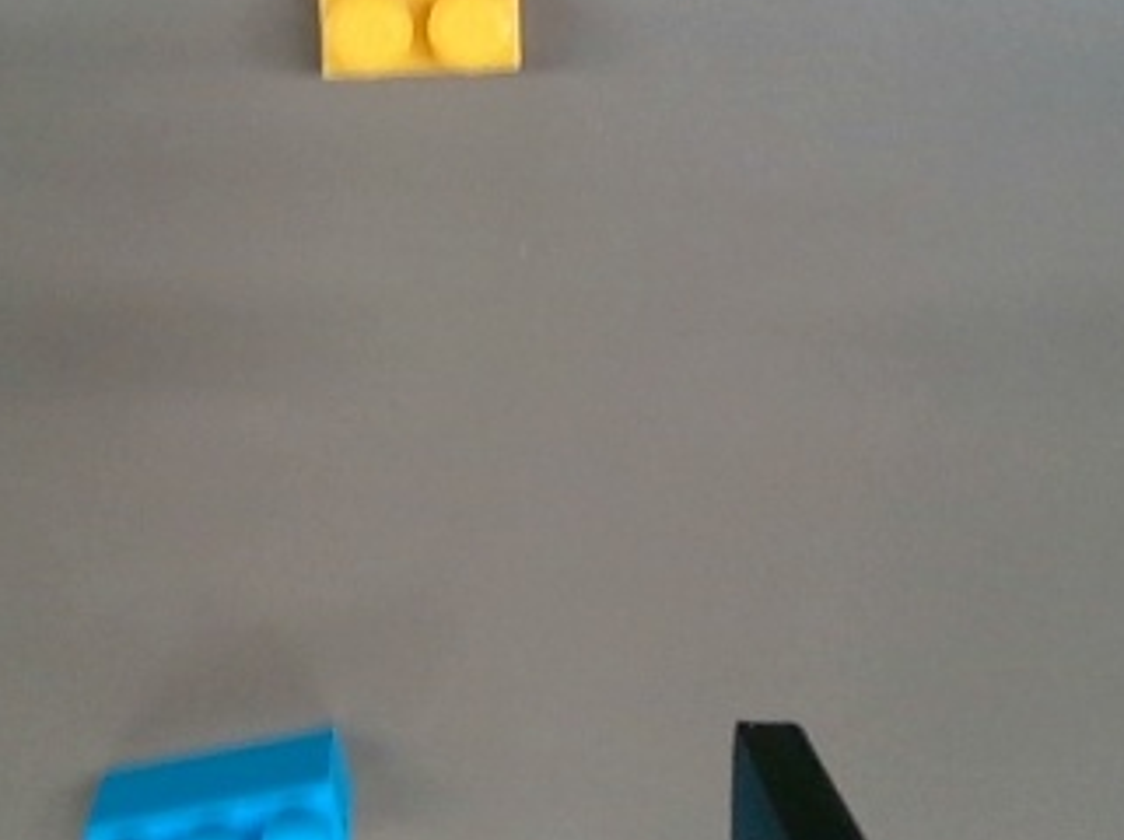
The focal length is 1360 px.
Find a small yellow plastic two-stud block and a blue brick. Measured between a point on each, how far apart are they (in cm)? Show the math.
Small yellow plastic two-stud block: pixel (400, 22), depth ≈ 41.4 cm
Blue brick: pixel (183, 827), depth ≈ 50.1 cm
Offset in the image plane ≈ 29.6 cm
Depth offset = 50.1 − 41.4 = 8.7 cm
Straight-line distance = √(offset in the image plane² + depth offset²) = √(29.6² + 8.7²) = 30.9 cm
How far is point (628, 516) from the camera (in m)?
0.514
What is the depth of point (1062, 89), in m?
0.474
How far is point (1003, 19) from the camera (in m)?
0.466
